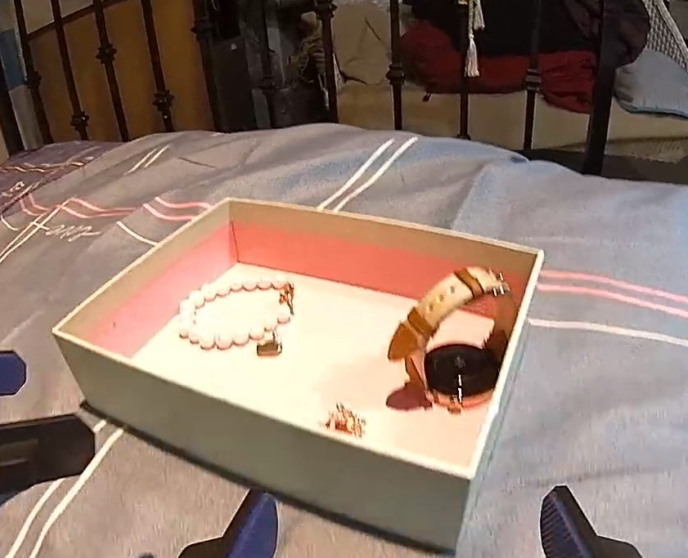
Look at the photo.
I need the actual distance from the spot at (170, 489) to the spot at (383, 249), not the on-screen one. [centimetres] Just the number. 16.9
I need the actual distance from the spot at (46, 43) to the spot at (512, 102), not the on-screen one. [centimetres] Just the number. 111.4
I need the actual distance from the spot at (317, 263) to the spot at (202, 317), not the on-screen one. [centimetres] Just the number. 7.7
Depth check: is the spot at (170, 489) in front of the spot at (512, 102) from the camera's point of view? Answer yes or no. yes
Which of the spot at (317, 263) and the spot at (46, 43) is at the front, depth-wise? spot at (317, 263)
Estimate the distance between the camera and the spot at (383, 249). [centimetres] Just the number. 28.4
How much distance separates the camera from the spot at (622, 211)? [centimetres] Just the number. 35.5
